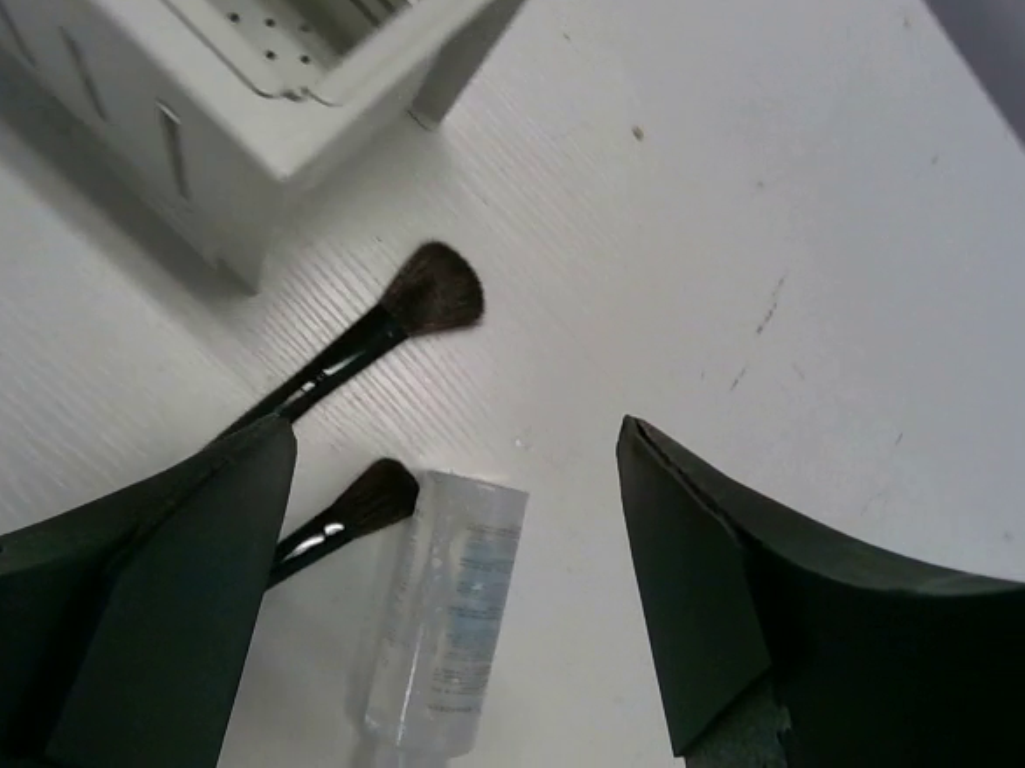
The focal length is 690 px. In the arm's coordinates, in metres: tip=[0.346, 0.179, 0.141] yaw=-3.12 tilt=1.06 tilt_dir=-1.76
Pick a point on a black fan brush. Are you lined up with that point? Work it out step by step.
Black fan brush: at (380, 501)
Going straight down, the gripper lands at: (354, 443)
Gap right in the image ≈ 0.009 m
Gap up in the image ≈ -0.022 m
Image right, in the arm's axes = (cos(yaw), sin(yaw)) = (cos(-3.12), sin(-3.12)) = (-1.000, -0.022)
Image up, in the arm's axes = (-sin(yaw), cos(yaw)) = (0.022, -1.000)
Move = gap right × image right + gap up × image up = 0.009 × (-1.000, -0.022) + (-0.022) × (0.022, -1.000) = (-0.009, 0.022) m
Goal = tip + move = (0.346, 0.179) + (-0.009, 0.022) = (0.337, 0.201) m
Distance to move = √((-0.009)² + 0.022²) = 0.024 m
Lined up (within 0.02 m)? 0.024 ≥ 0.02, so no
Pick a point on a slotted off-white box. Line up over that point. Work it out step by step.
Slotted off-white box: at (231, 60)
Going straight down, the gripper lands at: (354, 443)
Gap right in the image ≈ -0.050 m
Gap up in the image ≈ 0.073 m
Image right, in the arm's axes = (cos(yaw), sin(yaw)) = (cos(-3.12), sin(-3.12)) = (-1.000, -0.022)
Image up, in the arm's axes = (-sin(yaw), cos(yaw)) = (0.022, -1.000)
Move = gap right × image right + gap up × image up = -0.050 × (-1.000, -0.022) + 0.073 × (0.022, -1.000) = (0.052, -0.072) m
Goal = tip + move = (0.346, 0.179) + (0.052, -0.072) = (0.398, 0.107) m
Distance to move = √(0.052² + (-0.072)²) = 0.089 m
Lined up before moving (within 0.02 m)? 0.089 ≥ 0.02, so no
